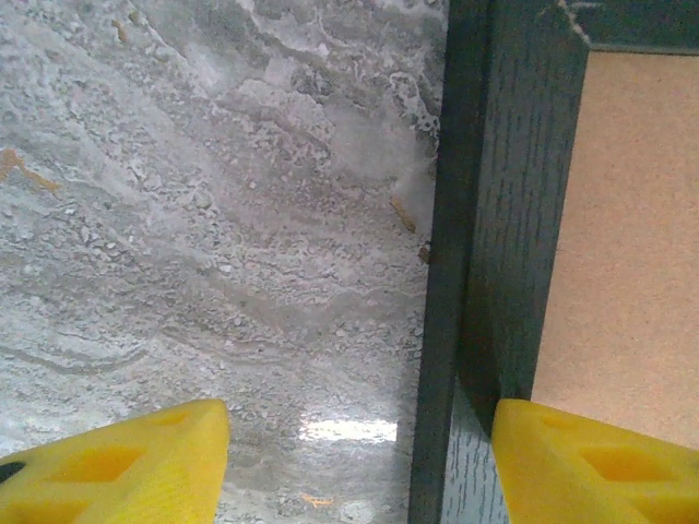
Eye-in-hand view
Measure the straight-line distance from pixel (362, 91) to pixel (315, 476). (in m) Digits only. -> 0.105
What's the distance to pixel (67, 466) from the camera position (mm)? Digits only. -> 65
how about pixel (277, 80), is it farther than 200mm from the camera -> nope
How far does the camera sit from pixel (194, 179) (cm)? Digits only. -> 9.7
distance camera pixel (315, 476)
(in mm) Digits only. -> 124
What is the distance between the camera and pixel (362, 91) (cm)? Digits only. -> 9.5
